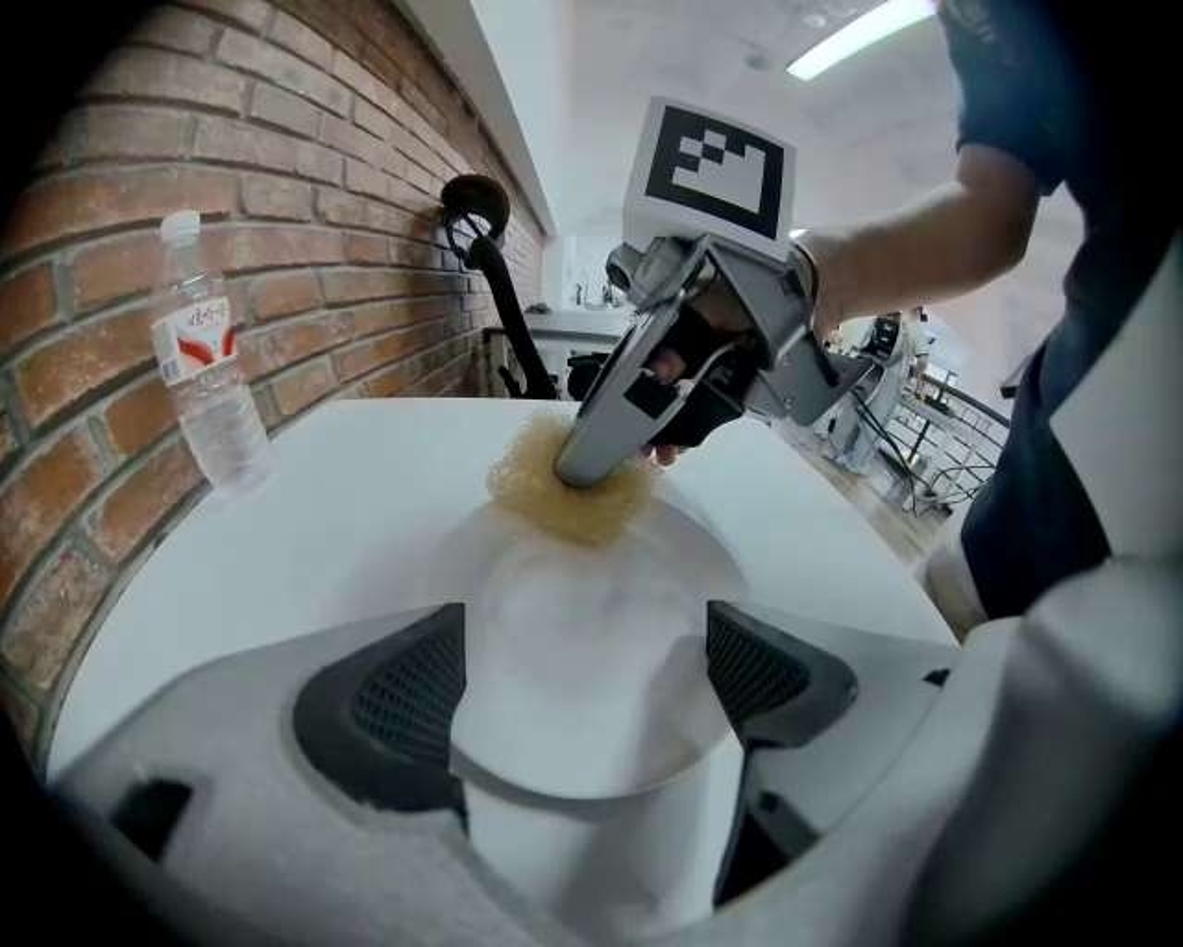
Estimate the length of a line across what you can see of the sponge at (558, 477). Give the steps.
Physical span ≈ 8.3 cm
Opposite edges: (508, 448), (633, 521)
Apparent span = √((633 - 508)² + (521 - 448)²) = 145 px
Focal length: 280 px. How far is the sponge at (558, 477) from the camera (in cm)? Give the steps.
Distance from the camera = focal length × physical span / apparent span = 280 × 8.3 / 145 = 16.0 cm
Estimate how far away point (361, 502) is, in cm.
15.9
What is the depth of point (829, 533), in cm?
16.8
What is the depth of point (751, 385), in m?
0.134
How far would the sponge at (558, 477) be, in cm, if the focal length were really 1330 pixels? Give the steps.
Distance from the camera = focal length × physical span / apparent span = 1330 × 8.3 / 145 = 76.1 cm
